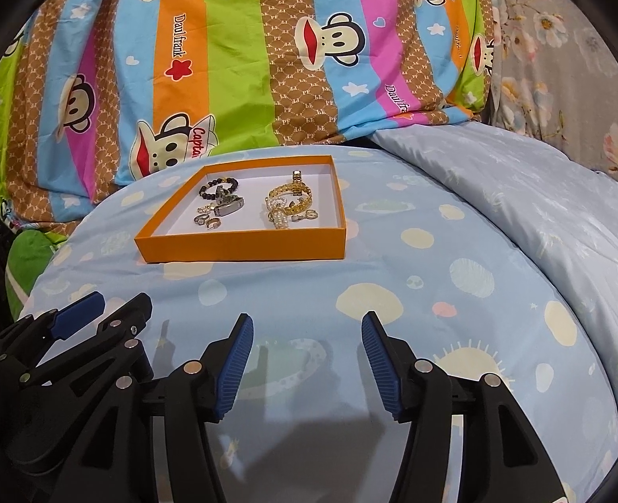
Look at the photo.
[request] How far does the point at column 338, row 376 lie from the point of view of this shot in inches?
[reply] Close to 5.3 inches.
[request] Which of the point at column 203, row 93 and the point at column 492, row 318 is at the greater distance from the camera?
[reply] Probably the point at column 203, row 93.
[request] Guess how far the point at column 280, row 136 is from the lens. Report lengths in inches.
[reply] About 19.5 inches.
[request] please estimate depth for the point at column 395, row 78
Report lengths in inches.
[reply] It's about 21.5 inches away.
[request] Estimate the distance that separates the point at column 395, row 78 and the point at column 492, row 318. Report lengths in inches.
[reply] 26.8 inches or so.
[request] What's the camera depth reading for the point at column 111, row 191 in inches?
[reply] 17.1 inches from the camera.
